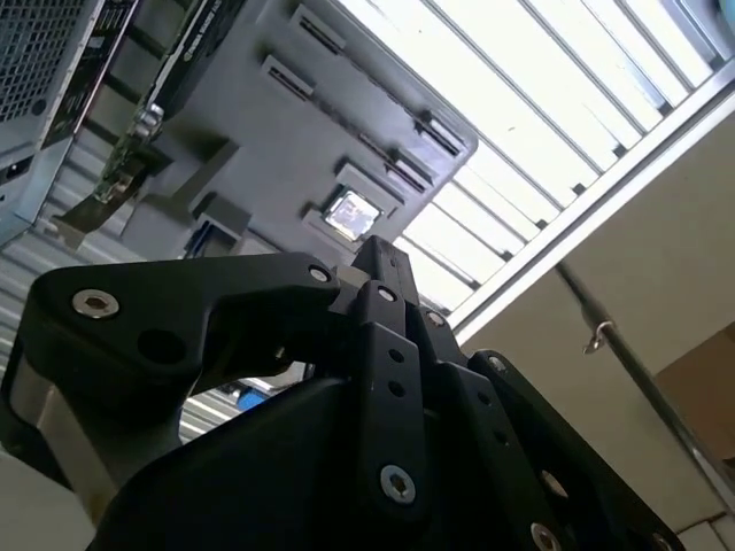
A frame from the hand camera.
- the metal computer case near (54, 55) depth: 0.25 m.
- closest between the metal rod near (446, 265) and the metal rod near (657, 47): The metal rod near (657, 47).
